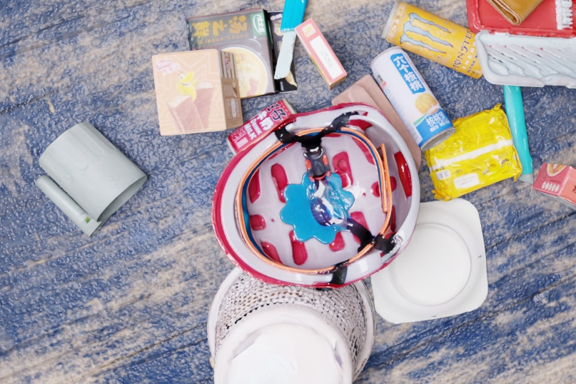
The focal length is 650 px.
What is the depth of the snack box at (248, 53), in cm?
86.5
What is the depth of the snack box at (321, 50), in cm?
81.7
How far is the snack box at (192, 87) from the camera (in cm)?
79.3
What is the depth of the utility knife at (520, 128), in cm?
91.2
